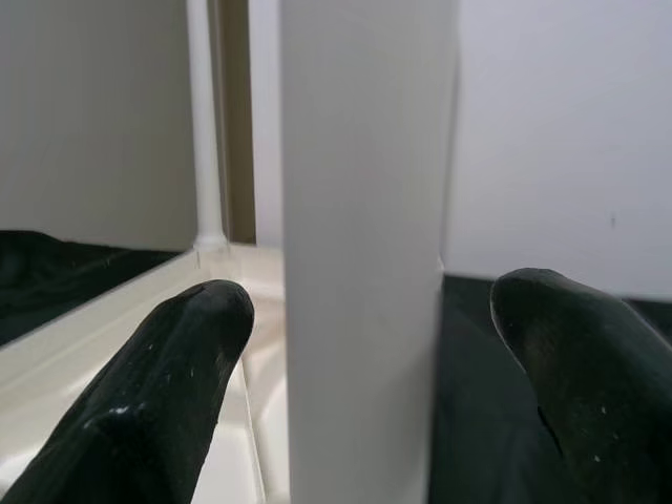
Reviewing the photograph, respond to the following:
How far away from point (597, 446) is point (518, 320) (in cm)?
2.9

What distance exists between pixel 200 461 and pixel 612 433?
6.6cm

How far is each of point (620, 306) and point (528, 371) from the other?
0.076ft

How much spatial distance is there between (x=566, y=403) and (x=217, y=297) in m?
0.067

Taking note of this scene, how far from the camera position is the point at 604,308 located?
2.76 inches

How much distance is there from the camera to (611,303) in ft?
0.234

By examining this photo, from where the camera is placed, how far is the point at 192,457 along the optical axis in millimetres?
70

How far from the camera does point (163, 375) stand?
63 millimetres

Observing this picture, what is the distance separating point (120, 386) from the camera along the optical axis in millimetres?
60

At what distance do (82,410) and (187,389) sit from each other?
0.014 m

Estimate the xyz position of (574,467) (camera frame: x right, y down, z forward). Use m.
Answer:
(0.039, 0.036, 0.069)

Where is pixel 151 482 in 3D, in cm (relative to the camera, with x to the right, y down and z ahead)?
(-2.6, 3.4, 6.0)

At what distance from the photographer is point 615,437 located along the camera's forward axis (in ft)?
0.202

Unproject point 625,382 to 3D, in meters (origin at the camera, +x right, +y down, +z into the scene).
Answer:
(0.042, 0.020, 0.061)

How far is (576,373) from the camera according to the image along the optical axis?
0.069 m

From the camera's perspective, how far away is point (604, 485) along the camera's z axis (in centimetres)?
6.3

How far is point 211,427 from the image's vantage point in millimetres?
79
